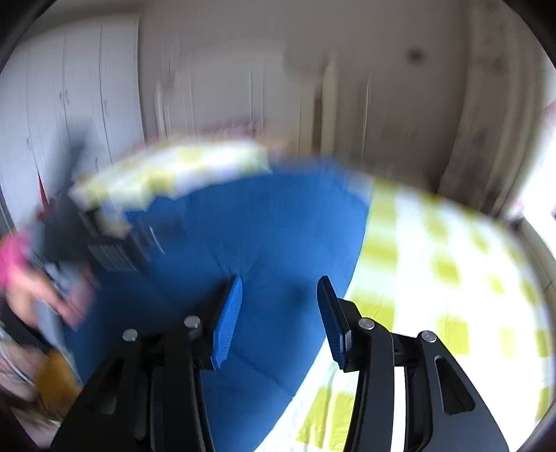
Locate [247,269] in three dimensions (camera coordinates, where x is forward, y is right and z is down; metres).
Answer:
(0.150, -0.023, 0.029)

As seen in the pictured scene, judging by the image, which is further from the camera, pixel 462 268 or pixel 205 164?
pixel 205 164

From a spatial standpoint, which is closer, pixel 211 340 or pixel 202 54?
pixel 211 340

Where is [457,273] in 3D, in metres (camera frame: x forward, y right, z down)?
(0.255, 0.290, 0.073)

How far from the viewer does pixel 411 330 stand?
0.197 m

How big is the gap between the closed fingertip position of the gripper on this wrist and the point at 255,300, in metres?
0.020

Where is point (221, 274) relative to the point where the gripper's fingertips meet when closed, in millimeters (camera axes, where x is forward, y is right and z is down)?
(16, -42, -4)

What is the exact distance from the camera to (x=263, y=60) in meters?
0.940

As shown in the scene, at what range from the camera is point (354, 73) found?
824mm

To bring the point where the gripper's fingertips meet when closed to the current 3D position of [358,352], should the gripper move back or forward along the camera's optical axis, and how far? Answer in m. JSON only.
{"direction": "back", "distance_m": 0.061}

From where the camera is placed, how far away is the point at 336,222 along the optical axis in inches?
7.92

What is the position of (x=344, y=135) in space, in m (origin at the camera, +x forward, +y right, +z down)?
(1.036, 0.346, -0.497)

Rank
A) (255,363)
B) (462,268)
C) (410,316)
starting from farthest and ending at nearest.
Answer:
(462,268)
(410,316)
(255,363)

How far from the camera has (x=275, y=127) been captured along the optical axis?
1145 millimetres

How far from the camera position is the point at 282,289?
141 millimetres

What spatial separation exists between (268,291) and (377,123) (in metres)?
1.105

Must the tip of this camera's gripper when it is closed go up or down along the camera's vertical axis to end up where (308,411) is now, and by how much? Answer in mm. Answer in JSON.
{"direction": "down", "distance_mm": 125}

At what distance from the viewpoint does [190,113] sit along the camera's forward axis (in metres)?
1.327

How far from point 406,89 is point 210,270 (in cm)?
115.6

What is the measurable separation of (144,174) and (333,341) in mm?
548

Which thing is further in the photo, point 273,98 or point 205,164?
point 273,98

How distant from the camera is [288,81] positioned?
0.966 m

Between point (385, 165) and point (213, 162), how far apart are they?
0.913 m

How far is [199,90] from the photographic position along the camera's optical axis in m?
1.191

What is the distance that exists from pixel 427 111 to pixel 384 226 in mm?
892

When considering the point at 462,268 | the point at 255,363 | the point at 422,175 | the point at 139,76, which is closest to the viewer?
the point at 255,363

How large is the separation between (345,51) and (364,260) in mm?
1073
